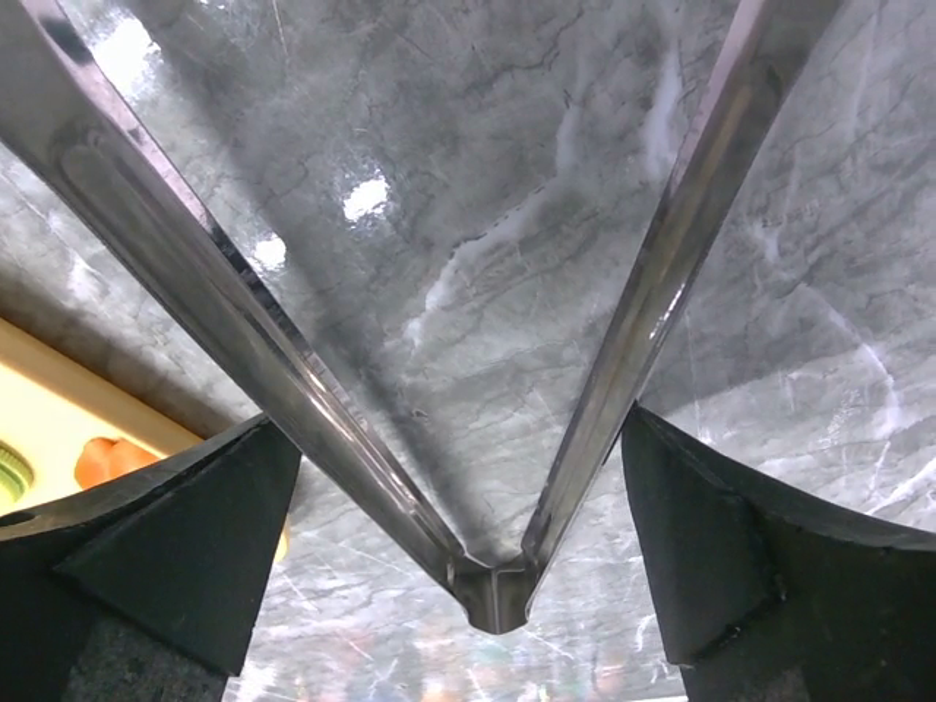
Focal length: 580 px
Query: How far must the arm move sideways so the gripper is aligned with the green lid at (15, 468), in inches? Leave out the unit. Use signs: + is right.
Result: -5.2
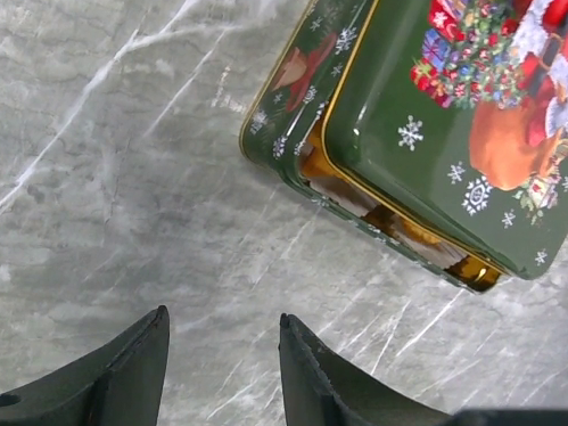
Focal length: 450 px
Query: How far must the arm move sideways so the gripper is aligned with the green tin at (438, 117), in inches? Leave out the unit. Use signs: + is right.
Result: 3.2
